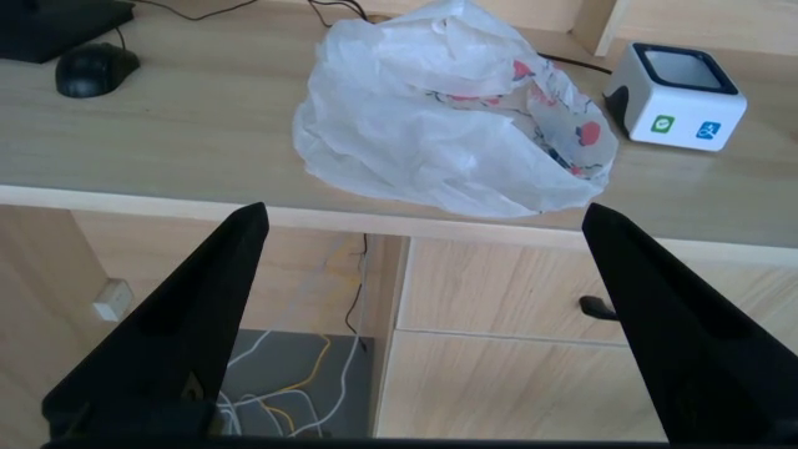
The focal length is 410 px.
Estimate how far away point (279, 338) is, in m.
1.25
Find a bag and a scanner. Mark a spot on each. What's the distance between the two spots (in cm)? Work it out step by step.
Bag: at (450, 112), depth ≈ 23.9 cm
Scanner: at (680, 92), depth ≈ 41.0 cm
Difference across the image ≈ 26.0 cm
Depth difference = 41.0 − 23.9 = 17.1 cm
Total distance = √(difference across the image² + depth difference²) = √(26.0² + 17.1²) = 31.1 cm
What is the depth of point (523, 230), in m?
0.32
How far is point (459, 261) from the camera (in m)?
0.35
